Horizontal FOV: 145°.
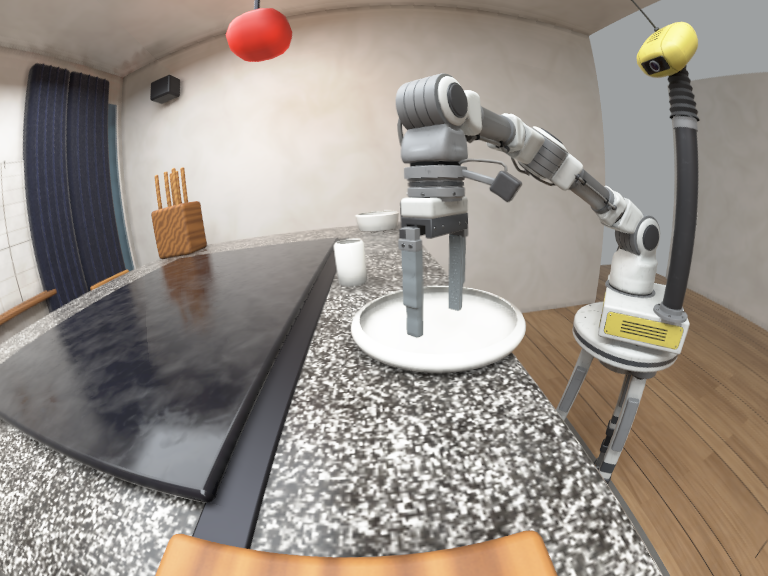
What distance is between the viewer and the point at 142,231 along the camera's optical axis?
2.140 m

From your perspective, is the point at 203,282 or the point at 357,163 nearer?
the point at 203,282

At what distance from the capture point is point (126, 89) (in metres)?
1.667

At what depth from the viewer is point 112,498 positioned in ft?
0.488

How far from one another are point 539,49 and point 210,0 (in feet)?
8.482

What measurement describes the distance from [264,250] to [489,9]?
2.576 metres

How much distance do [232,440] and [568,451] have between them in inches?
11.86

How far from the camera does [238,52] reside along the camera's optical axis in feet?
3.566

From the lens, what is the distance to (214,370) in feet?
1.108

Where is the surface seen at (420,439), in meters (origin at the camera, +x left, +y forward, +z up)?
(-0.033, 0.248, -0.136)

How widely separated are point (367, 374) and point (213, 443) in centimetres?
19.3

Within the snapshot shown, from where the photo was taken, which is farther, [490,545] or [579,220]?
[579,220]

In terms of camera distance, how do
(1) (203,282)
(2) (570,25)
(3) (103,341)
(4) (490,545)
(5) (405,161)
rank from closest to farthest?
(4) (490,545), (5) (405,161), (3) (103,341), (1) (203,282), (2) (570,25)

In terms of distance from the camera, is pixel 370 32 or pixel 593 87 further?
pixel 593 87

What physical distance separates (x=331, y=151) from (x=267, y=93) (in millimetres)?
719

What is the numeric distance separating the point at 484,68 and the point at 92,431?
275.7cm

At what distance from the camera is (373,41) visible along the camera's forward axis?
1775 mm

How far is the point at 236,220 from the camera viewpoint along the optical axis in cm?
218.4

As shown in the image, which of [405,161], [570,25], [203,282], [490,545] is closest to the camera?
[490,545]

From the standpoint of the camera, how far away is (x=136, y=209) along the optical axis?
206.9 cm

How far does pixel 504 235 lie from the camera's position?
7.626ft

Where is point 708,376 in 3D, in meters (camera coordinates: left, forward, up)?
(-2.290, 1.188, -0.624)

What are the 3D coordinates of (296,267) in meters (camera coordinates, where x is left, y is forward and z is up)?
(0.239, 0.805, 0.056)
